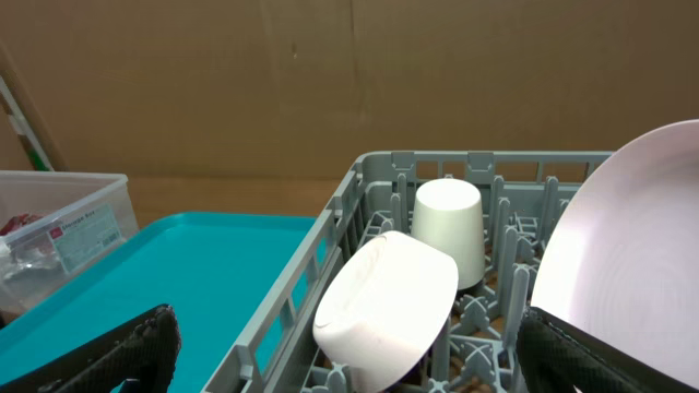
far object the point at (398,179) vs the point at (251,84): The point at (251,84).
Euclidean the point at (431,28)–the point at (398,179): 230 millimetres.
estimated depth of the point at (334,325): 224 millimetres.
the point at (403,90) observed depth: 557 millimetres.
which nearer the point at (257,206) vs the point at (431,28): The point at (431,28).
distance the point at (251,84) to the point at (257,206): 216 millimetres.
